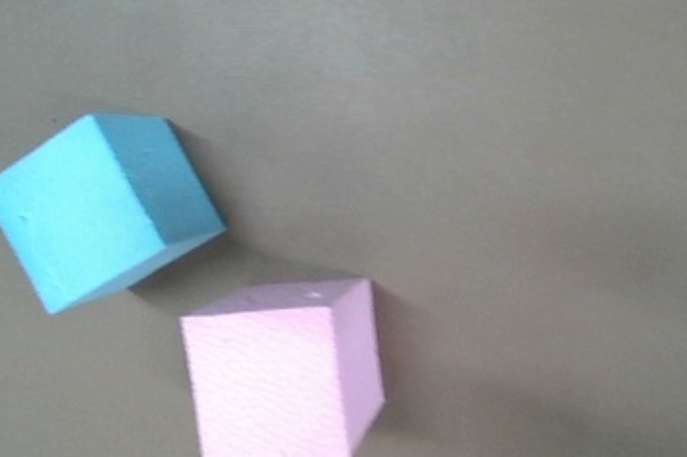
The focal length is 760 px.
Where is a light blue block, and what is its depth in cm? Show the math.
Location: (104, 205)
Endpoints: (16, 252), (185, 157)
Size in the image = sqrt((185 - 16)**2 + (252 - 157)**2) = 194 px
Actual size ~ 8.1 cm
Depth = focal length * actual size / size in the image = 760 * 8.1 / 194 = 31.7 cm
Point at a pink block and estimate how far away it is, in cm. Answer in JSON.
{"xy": [287, 382], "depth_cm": 28.9}
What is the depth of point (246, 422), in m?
0.29
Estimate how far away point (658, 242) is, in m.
0.32
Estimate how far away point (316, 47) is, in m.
0.33
